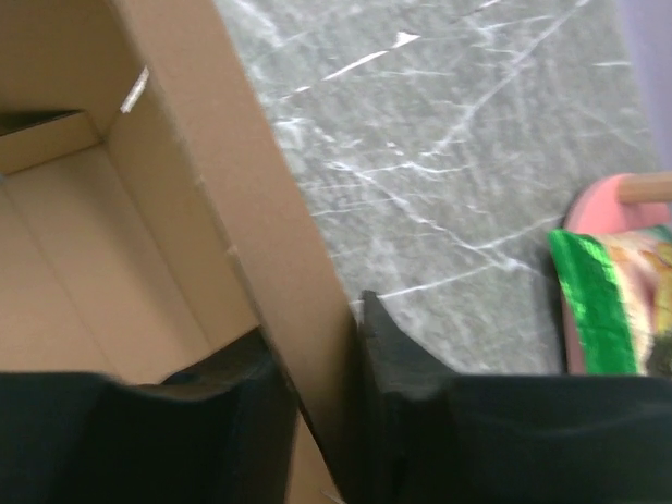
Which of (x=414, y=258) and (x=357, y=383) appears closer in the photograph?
(x=357, y=383)

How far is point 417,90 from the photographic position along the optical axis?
0.363 m

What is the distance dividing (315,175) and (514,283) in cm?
23.4

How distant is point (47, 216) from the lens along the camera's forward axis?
10.14 inches

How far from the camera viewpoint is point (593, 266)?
374 mm

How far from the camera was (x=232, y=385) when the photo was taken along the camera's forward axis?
0.068m

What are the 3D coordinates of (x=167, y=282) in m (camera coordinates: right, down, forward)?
(-0.112, 0.020, 0.287)

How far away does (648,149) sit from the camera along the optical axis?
0.502 metres

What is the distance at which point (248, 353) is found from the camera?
90 millimetres

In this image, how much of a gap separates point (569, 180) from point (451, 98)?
6.78 inches

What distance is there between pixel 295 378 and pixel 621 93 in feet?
1.804

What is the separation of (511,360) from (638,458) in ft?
1.437

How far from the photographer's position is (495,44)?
0.395 meters

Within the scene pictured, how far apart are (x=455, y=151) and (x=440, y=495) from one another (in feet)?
1.239

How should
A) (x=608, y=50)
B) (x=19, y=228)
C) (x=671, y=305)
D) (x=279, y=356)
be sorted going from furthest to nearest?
(x=608, y=50) → (x=671, y=305) → (x=19, y=228) → (x=279, y=356)

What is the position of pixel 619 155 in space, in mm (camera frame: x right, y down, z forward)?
(327, -112, 480)

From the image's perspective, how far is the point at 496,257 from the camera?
41.0 cm

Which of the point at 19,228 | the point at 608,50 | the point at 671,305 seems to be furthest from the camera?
the point at 608,50

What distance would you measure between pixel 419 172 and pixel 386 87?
0.076m

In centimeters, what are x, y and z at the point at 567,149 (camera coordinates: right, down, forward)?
(24.6, -10.9, 44.4)

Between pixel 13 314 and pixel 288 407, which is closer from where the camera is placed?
pixel 288 407

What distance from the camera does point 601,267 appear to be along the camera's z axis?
0.370 meters
